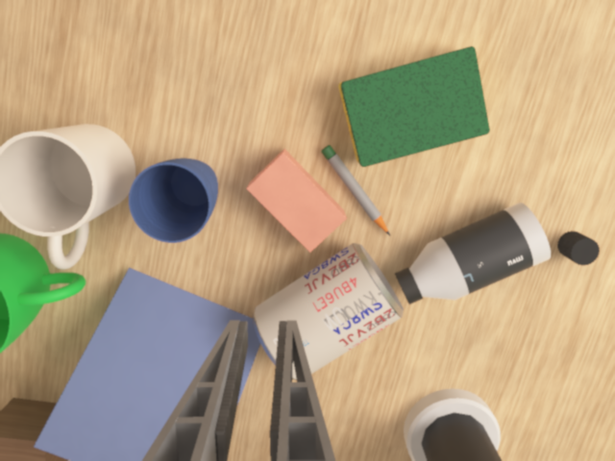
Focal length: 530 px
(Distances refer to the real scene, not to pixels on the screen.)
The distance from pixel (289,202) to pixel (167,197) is 10.5 centimeters.
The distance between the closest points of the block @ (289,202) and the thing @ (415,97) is 3.8 centimeters.
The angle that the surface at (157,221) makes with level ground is 86°.
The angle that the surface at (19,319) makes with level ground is 89°.
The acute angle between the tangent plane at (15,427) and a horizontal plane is 90°.
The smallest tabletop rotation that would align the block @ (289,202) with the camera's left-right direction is 46°.
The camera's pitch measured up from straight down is 14°.
